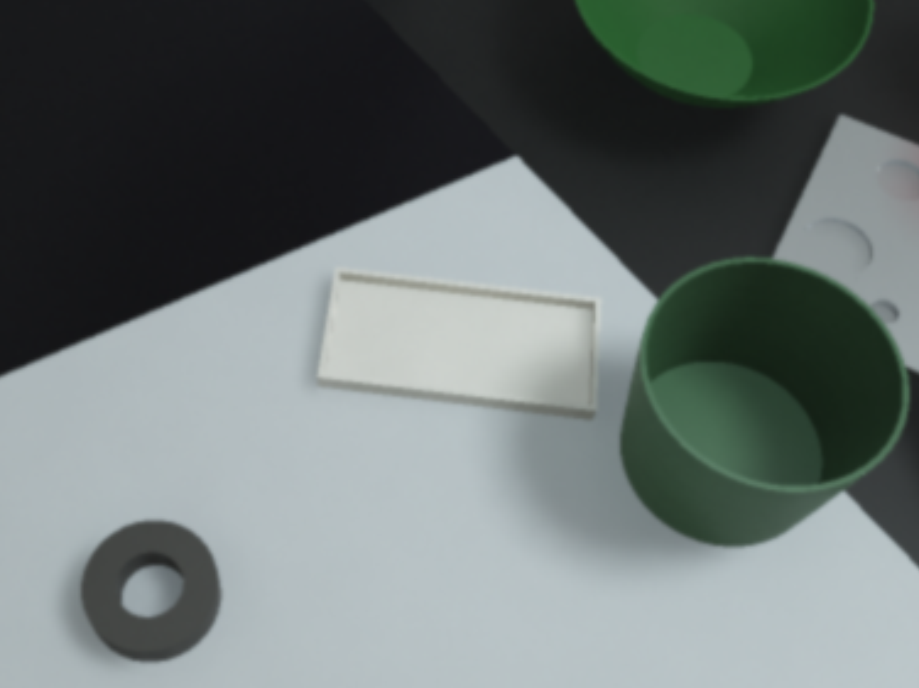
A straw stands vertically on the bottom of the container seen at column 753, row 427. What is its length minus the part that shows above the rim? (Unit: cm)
9 centimetres

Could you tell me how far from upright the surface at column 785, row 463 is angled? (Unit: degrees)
90 degrees

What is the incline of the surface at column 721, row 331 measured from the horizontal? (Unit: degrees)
84 degrees

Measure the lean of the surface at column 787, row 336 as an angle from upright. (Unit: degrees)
6 degrees

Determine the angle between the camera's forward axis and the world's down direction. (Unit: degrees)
30 degrees

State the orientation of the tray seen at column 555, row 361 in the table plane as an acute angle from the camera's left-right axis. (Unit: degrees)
5 degrees

